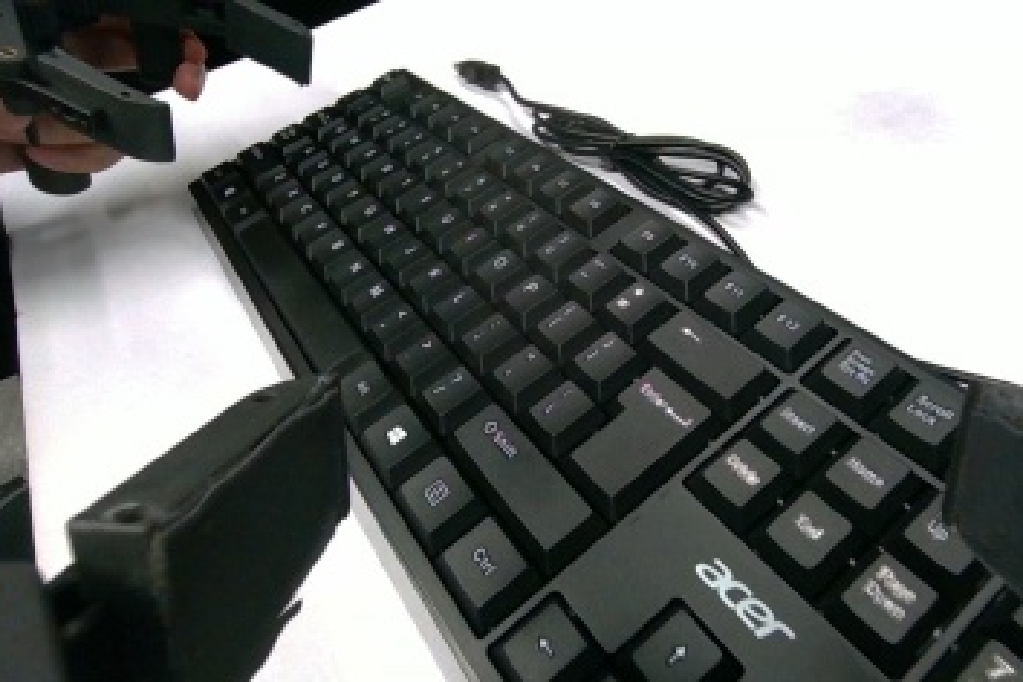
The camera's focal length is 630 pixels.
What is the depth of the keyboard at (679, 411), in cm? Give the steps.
Real span ≈ 12.9 cm
Edge pixels: (406, 567), (843, 319)
Apparent span = √((843 - 406)² + (567 - 319)²) = 502 px
Depth = focal length · real span / apparent span = 630 · 12.9 / 502 = 16.2 cm
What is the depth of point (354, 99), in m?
0.329
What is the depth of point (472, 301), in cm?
20.2
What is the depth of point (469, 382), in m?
0.180
